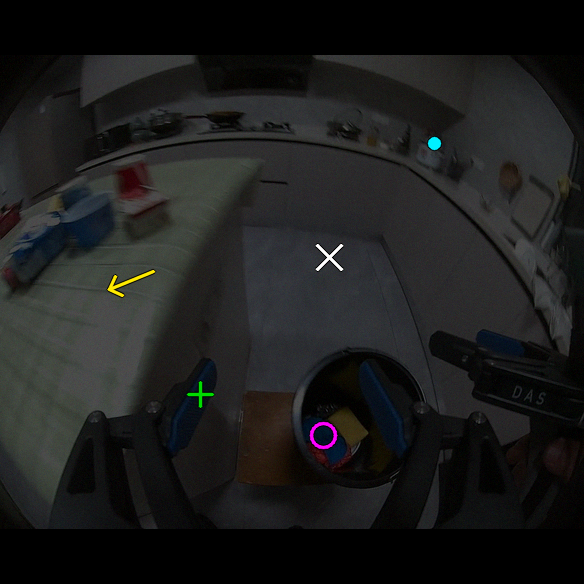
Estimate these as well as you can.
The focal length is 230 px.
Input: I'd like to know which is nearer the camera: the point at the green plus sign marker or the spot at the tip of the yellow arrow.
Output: point at the green plus sign marker
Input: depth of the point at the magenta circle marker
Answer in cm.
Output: 45.0
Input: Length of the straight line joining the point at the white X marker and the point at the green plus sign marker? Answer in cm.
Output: 160.5
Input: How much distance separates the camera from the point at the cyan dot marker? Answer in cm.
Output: 109.6
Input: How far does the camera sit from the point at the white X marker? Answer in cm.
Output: 160.5
